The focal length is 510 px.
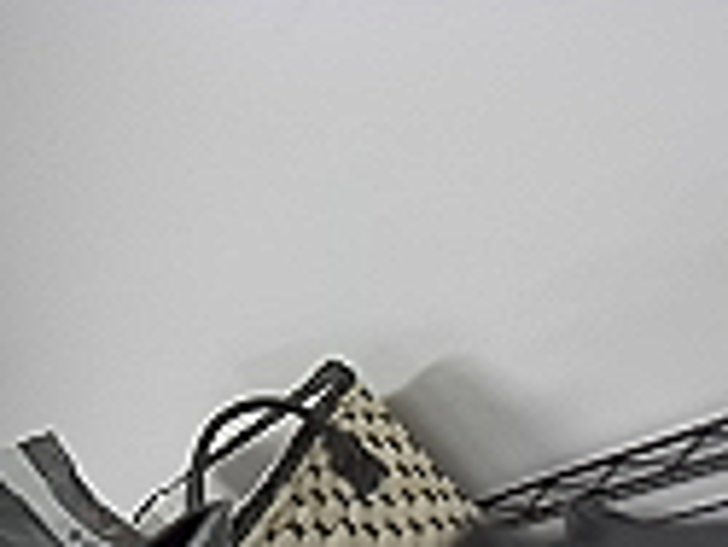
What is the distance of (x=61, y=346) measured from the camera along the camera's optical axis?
2.402ft

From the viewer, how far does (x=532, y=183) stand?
0.366 meters

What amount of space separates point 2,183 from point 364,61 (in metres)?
0.568

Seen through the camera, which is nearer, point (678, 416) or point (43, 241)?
point (678, 416)

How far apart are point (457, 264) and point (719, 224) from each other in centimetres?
16.7

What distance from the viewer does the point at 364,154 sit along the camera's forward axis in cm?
41.1

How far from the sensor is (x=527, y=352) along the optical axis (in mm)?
417

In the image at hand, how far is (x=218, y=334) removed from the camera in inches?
22.52

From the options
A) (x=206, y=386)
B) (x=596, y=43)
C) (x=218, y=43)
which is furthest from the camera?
(x=206, y=386)

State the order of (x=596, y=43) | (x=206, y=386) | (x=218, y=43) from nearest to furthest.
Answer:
(x=596, y=43) → (x=218, y=43) → (x=206, y=386)

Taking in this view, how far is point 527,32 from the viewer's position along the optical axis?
0.331 meters

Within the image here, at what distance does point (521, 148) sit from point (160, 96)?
1.102ft

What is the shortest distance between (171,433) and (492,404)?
45.9 cm

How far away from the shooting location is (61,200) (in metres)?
0.611

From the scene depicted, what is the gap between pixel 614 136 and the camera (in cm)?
33.3

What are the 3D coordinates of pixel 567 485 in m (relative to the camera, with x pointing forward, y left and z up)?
(0.432, -0.167, -0.175)

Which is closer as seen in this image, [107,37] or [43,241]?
[107,37]

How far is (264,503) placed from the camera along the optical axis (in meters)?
0.287

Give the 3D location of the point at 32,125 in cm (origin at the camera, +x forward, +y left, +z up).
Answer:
(58.2, 40.2, 18.1)

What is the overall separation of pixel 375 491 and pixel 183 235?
341 millimetres

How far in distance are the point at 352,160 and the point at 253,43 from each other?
0.127 m

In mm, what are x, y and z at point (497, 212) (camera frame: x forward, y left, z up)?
(385, -98, 45)

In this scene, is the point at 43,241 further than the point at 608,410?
Yes
